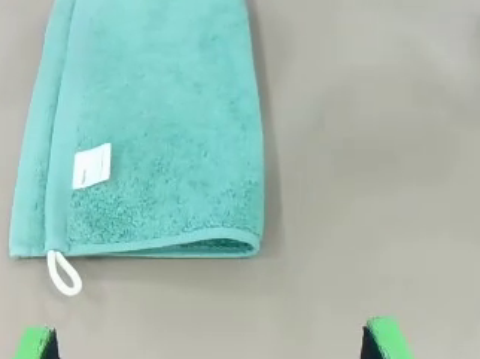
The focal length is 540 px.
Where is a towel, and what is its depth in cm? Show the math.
Pixel: (143, 118)
Opposite edges: (27, 125), (257, 96)
Span in pixels = √((257 - 27)² + (125 - 96)²) = 232 px
Physical span ≈ 18.5 cm
Depth = focal length × physical span / span in pixels = 540 × 18.5 / 232 = 43.1 cm
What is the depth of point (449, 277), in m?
0.354
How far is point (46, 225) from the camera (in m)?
0.363
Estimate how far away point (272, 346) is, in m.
0.333
